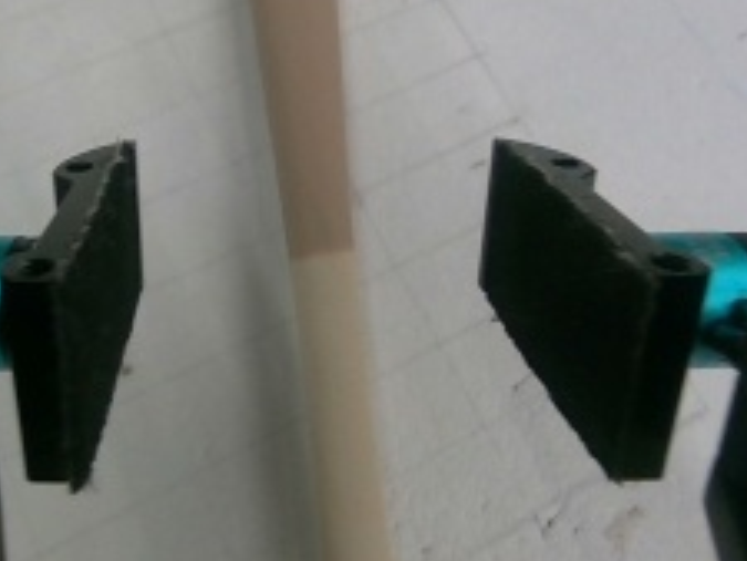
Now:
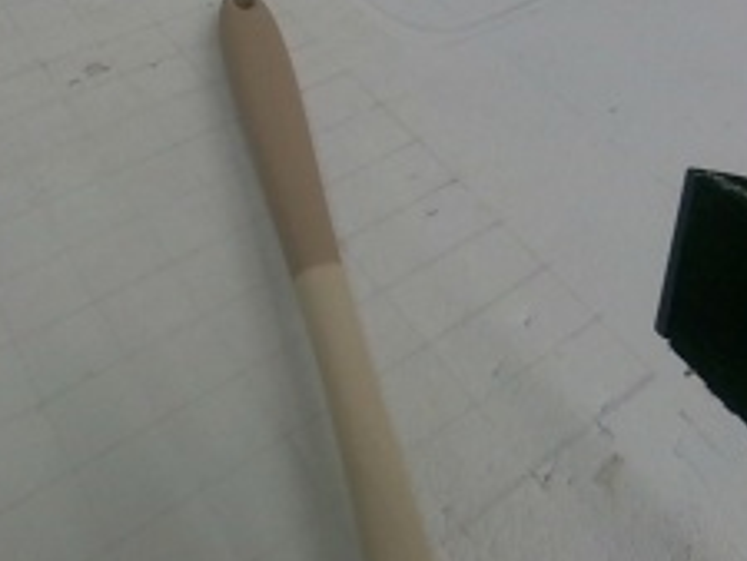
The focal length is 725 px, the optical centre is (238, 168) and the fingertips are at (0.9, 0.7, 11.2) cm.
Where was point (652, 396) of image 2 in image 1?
[690, 442]
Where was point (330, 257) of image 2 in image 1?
[340, 232]
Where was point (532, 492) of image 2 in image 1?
[530, 540]
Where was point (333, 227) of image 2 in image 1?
[350, 173]
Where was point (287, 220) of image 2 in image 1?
[292, 173]
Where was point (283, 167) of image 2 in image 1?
[298, 92]
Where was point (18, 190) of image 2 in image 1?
out of view
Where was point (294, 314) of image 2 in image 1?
[286, 294]
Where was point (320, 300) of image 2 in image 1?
[320, 296]
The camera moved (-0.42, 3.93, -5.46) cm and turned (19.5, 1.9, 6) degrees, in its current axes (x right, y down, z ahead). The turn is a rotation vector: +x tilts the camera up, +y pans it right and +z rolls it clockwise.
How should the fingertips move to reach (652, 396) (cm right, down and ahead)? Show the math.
Match in image 1: (690, 442)
Lens distortion: small
Corrected for the turn = (690, 442) rotated by (-19.5, -1.9, -6) degrees = (790, 705)
Parallax in y = 705 - 396 = 309 px
Pixels from centre = 705 - 168 = 537 px
Depth = (focal length · move down - pixels from centre · move ahead) / parallax = (725 · 3.93 - 537 · (-5.46)) / 309 = (2849.25 - (-2932.02)) / 309 = 5781.27 / 309 = 18.7 cm
Right of the camera ≈ 10.8 cm
Down from the camera ≈ 6.0 cm
Offset = (right, down, depth) - fingertips = (10.8, 6.0, 18.7) - (0.9, 0.7, 11.2) = (9.9, 5.3, 7.5) cm
Between the fingers? no
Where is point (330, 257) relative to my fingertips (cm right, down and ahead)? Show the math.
Match in image 1: (340, 232)
Lens distortion: small
Corrected for the turn = (340, 232) rotated by (-19.5, -1.9, -6) degrees = (344, 486)
Parallax in y = 486 - 257 = 229 px
Pixels from centre = 486 - 168 = 318 px
Depth = (focal length · move down - pixels from centre · move ahead) / parallax = (725 · 3.93 - 318 · (-5.46)) / 229 = (2849.25 - (-1736.28)) / 229 = 4585.53 / 229 = 20.0 cm
Right of the camera = (x - centre x) · depth / focal length = (330 - 238) · 20.0 / 725 = 2.5 cm
Down from the camera = (y - centre y) · depth / focal length = (257 - 168) · 20.0 / 725 = 2.5 cm
Offset = (right, down, depth) - fingertips = (2.5, 2.5, 20.0) - (0.9, 0.7, 11.2) = (1.6, 1.8, 8.8) cm
Between the fingers? no
